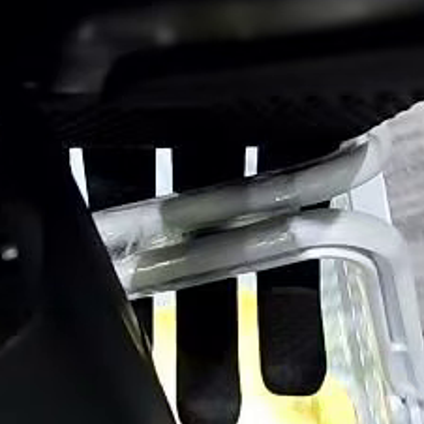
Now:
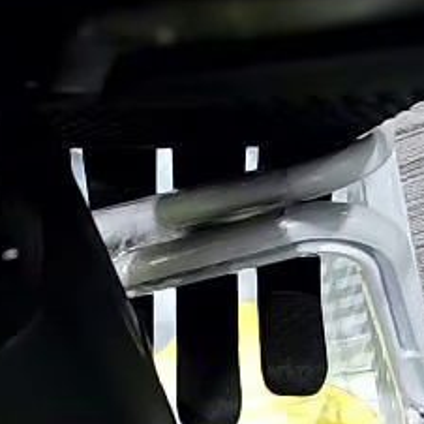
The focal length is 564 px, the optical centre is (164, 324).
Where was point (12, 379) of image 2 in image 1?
on the gripper
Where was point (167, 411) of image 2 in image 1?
on the gripper
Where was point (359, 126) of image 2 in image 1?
on the gripper
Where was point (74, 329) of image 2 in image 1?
on the gripper
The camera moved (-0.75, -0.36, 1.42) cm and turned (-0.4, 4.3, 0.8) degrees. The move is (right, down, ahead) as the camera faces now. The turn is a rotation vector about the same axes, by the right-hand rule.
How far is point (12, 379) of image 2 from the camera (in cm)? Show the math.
Match in image 1: it moves with the camera, so can't triangulate
Estimated depth ≈ 6.2 cm
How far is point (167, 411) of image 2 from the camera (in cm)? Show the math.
Match in image 1: it moves with the camera, so can't triangulate
Estimated depth ≈ 8.6 cm
